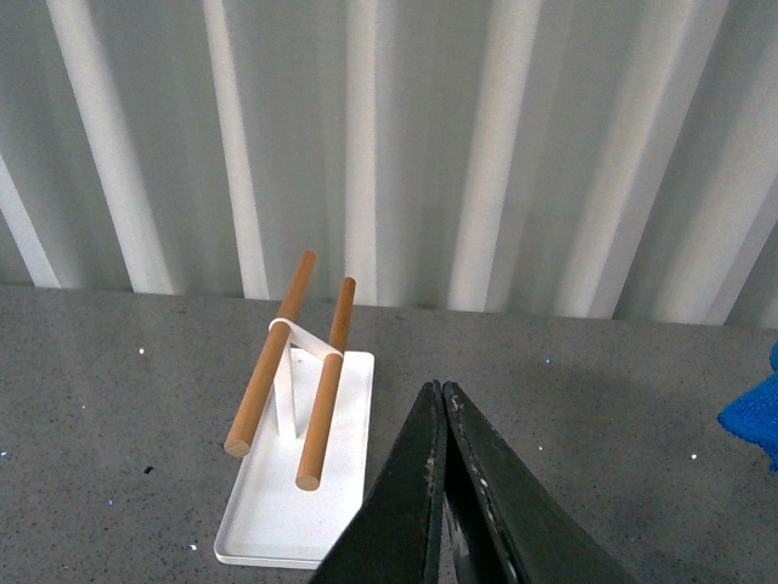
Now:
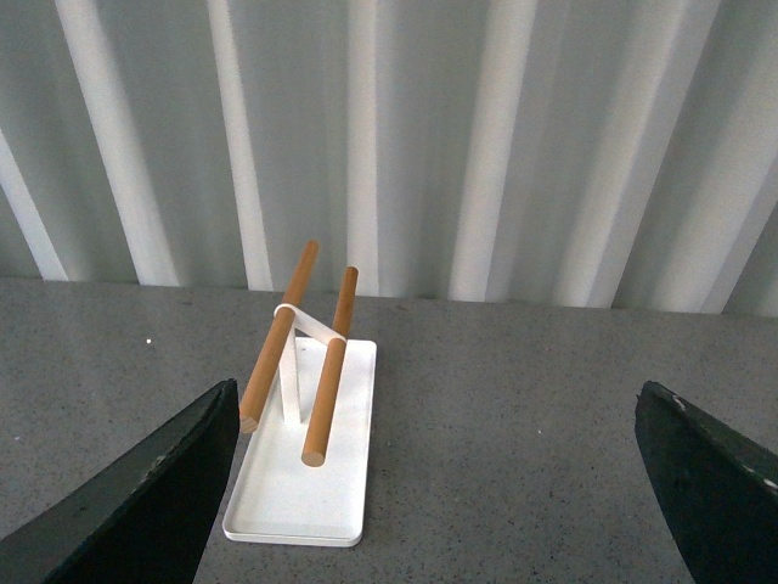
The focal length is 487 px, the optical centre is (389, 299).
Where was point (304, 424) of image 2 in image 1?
[299, 439]
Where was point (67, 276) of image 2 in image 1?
[59, 283]
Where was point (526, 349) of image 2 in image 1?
[527, 362]
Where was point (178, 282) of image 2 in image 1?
[172, 290]
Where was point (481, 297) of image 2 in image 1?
[481, 307]
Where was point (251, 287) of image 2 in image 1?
[246, 296]
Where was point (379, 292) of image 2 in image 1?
[377, 301]
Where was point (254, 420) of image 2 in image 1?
[246, 442]
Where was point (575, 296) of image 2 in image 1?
[576, 306]
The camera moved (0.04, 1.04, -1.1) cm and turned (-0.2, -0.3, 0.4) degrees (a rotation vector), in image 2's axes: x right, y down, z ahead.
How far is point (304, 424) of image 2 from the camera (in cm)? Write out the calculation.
Same point in image 1: (299, 439)
Lens distortion: small
With the camera's turn undone = (299, 439) rotated by (0.2, 0.3, -0.4) degrees = (303, 438)
Shift in y = 438 - 424 = 14 px
Pixels from centre = 438 - 299 = 139 px
Depth = (focal length * move down - pixels from centre * move ahead) / shift = (487 * 1.04 - 139 * (-1.1)) / 14 = (506.48 - (-152.9)) / 14 = 659.38 / 14 = 47.1 cm
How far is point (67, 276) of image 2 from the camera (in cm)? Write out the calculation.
Same point in image 1: (59, 283)
Lens distortion: small
With the camera's turn undone = (59, 283) rotated by (0.2, 0.3, -0.4) degrees = (63, 284)
Shift in y = 284 - 276 = 8 px, too small to triangulate
Depth ≈ 68.3 cm
